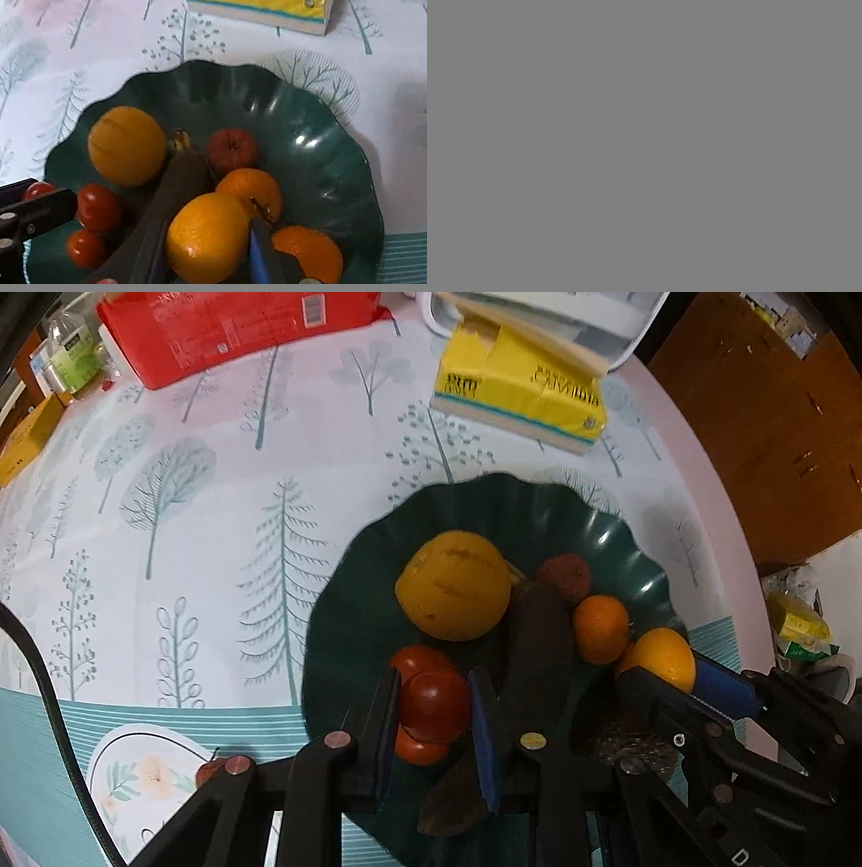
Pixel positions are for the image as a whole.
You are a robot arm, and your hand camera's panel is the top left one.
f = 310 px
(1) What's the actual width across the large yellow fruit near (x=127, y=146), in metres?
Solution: about 0.049 metres
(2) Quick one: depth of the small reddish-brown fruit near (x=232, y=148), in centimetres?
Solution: about 18.3 centimetres
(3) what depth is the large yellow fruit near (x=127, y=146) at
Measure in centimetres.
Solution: about 17.9 centimetres
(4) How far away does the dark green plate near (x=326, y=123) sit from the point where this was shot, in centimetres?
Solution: about 18.1 centimetres
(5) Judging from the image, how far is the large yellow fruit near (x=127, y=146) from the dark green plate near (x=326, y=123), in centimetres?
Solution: about 12.2 centimetres
